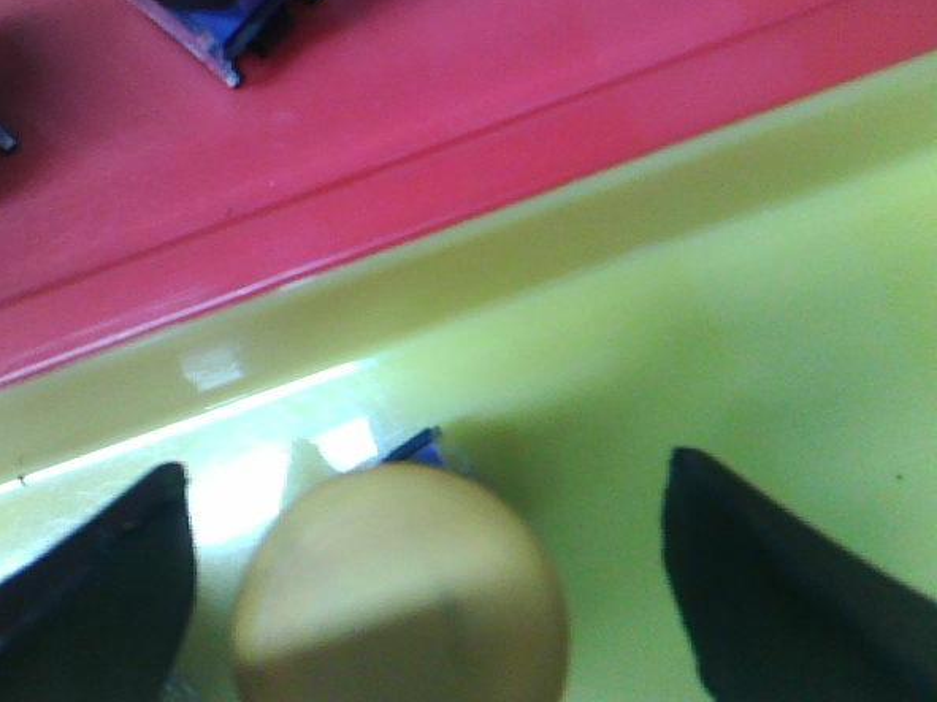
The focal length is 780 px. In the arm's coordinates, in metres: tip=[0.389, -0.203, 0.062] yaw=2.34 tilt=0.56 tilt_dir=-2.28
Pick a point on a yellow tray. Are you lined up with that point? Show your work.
Yellow tray: pixel (723, 293)
Spot straight below the gripper: (444, 517)
Offset right in the image ≈ 0.056 m
Offset up in the image ≈ 0.041 m
Image right, in the arm's axes = (cos(yaw), sin(yaw)) = (cos(2.34), sin(2.34)) = (-0.696, 0.718)
Image up, in the arm's axes = (-sin(yaw), cos(yaw)) = (-0.718, -0.696)
Move = offset right × image right + offset up × image up = 0.056 × (-0.696, 0.718) + 0.041 × (-0.718, -0.696) = (-0.068, 0.012) m
New position = tip + move = (0.389, -0.203) + (-0.068, 0.012) = (0.321, -0.191) m
Length of the move = √((-0.068)² + 0.012²) = 0.069 m
Lined up (within 0.02 m)? 0.069 ≥ 0.02, so no
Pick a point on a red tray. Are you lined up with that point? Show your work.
Red tray: pixel (458, 80)
Spot straight below the gripper: (444, 517)
Offset right in the image ≈ 0.003 m
Offset up in the image ≈ 0.089 m
Image right, in the arm's axes = (cos(yaw), sin(yaw)) = (cos(2.34), sin(2.34)) = (-0.696, 0.718)
Image up, in the arm's axes = (-sin(yaw), cos(yaw)) = (-0.718, -0.696)
Move = offset right × image right + offset up × image up = 0.003 × (-0.696, 0.718) + 0.089 × (-0.718, -0.696) = (-0.066, -0.060) m
New position = tip + move = (0.389, -0.203) + (-0.066, -0.060) = (0.323, -0.263) m
Length of the move = √((-0.066)² + (-0.060)²) = 0.089 m
Lined up (within 0.02 m)? 0.089 ≥ 0.02, so no
